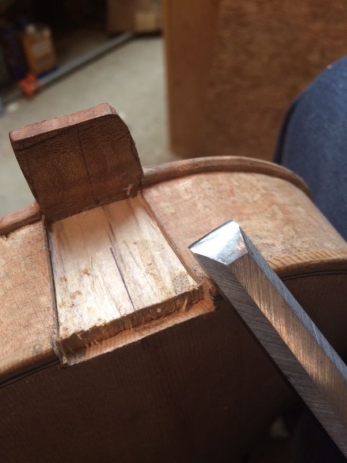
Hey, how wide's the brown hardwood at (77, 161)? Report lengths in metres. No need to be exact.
~0.03 m
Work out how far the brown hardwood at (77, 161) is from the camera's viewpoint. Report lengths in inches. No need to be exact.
~7 in
